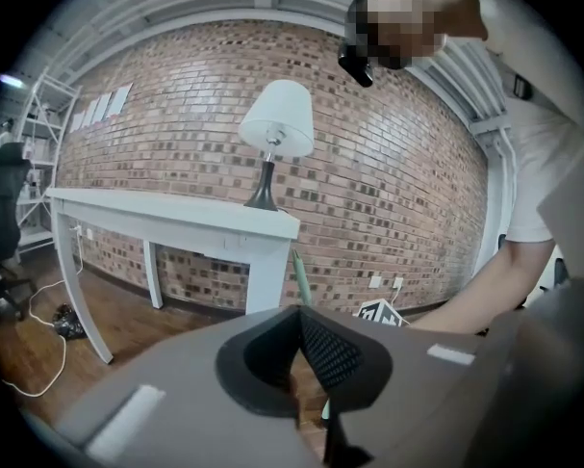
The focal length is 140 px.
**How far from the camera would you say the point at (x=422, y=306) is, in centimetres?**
110

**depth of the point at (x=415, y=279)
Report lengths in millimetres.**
1016

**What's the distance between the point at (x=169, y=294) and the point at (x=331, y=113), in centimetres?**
154

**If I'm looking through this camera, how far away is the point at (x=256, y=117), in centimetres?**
27

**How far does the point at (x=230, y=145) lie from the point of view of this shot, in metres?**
0.68

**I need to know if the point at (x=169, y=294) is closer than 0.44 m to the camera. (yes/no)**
no

